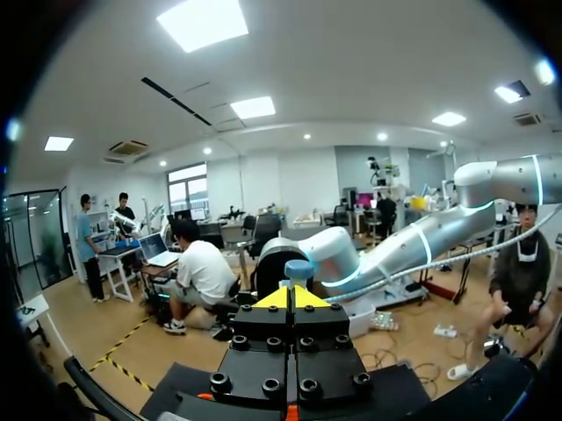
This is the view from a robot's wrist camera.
[request] The spot at pixel 133,180 or the spot at pixel 208,352, farther from camera?
1. the spot at pixel 208,352 2. the spot at pixel 133,180
[reply] 2
[request] In this image, is the spot at pixel 214,168 over 7 m away from the camera?
1. No 2. Yes
[reply] 1
[request] How far off is the spot at pixel 366,180 from whoever took this picture?
1. 3.22 m 2. 2.11 m 3. 4.91 m
[reply] 3
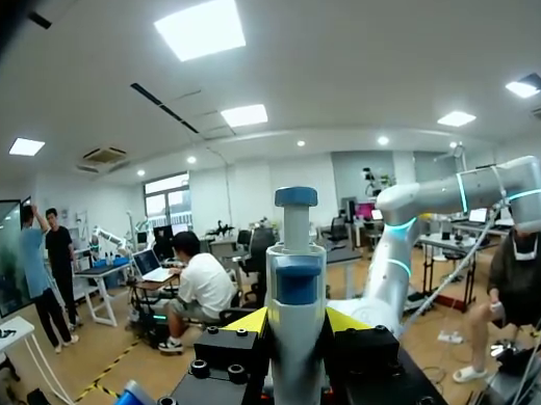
[request] The spot at pixel 384,52 or the spot at pixel 439,240, farther from camera?
1. the spot at pixel 439,240 2. the spot at pixel 384,52
[reply] 1
[request] In this image, is the spot at pixel 127,312 over 1 m away from the camera?
1. Yes 2. No
[reply] 1
[request] How far off is the spot at pixel 459,186 from whoever took this picture?
1. 0.21 m 2. 0.11 m 3. 0.06 m 4. 0.39 m
[reply] 4
